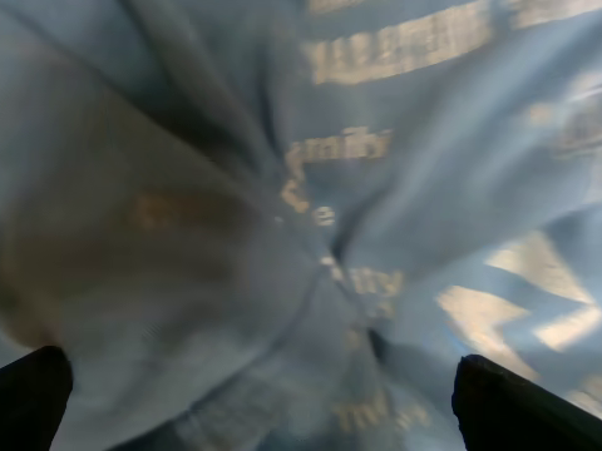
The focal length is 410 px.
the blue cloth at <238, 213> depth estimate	11.4 cm
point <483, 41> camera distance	11.0 cm
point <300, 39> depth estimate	10.6 cm
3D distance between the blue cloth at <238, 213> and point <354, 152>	3.7 cm
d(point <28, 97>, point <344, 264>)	9.8 cm
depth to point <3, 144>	10.0 cm
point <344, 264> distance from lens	12.5 cm
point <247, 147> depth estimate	11.1 cm
